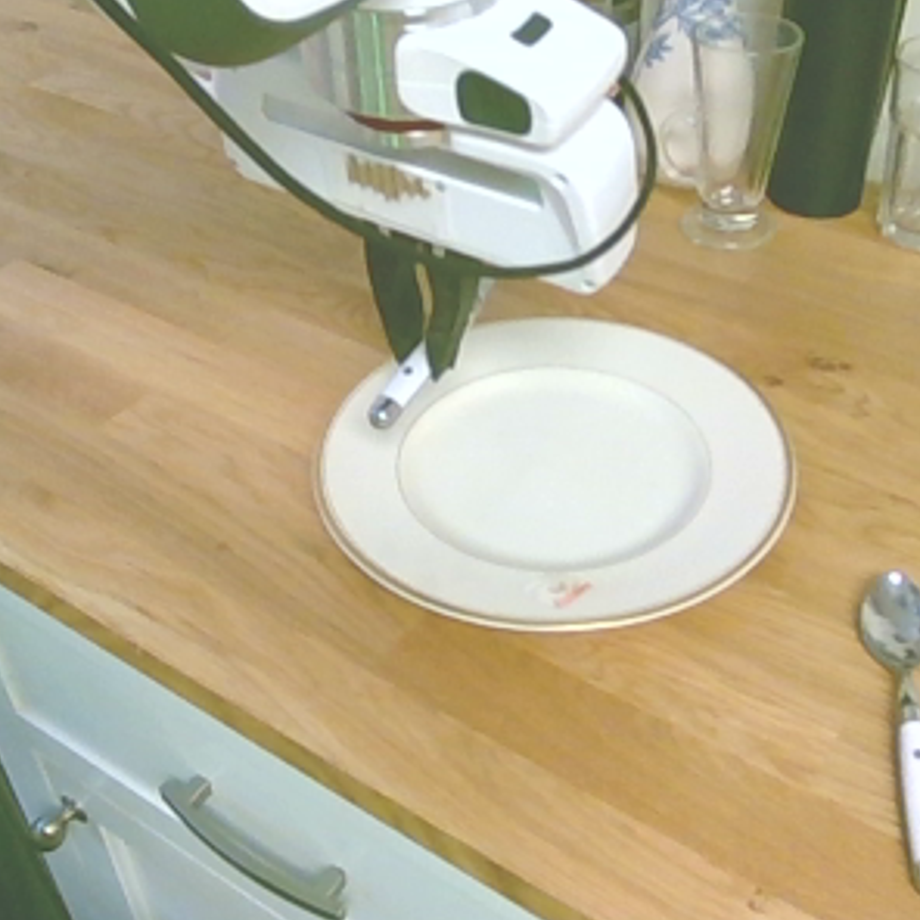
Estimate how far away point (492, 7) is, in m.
0.461
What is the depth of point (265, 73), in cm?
52.7
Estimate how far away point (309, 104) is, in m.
0.531
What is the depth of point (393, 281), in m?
0.587
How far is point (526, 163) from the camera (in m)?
0.480
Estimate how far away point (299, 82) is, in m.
0.521
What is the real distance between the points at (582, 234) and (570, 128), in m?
0.049
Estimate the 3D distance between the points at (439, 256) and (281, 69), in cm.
10.5
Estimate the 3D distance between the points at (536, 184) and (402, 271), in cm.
10.6
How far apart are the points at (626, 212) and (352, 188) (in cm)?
12.6
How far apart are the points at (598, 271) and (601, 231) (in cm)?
2.1
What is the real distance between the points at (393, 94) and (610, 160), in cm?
8.8
